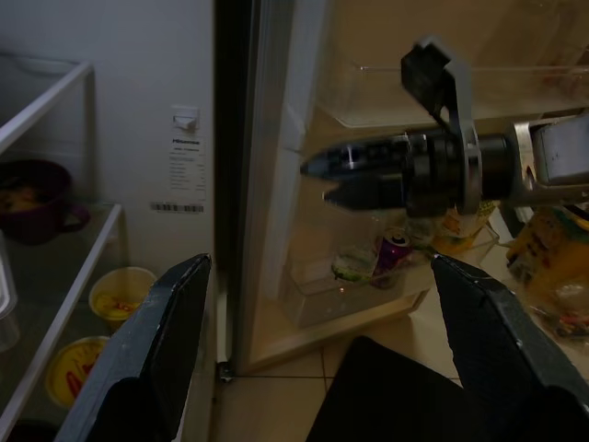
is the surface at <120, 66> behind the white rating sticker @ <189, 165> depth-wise No
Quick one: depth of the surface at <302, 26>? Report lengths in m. Estimated at 0.352 m.
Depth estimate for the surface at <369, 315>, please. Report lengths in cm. Somewhere near 92.0 cm.
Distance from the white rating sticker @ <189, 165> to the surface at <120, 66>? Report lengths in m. 0.130 m or so.
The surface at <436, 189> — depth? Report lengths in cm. Close to 25.6 cm.
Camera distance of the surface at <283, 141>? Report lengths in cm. That's 43.6 cm.
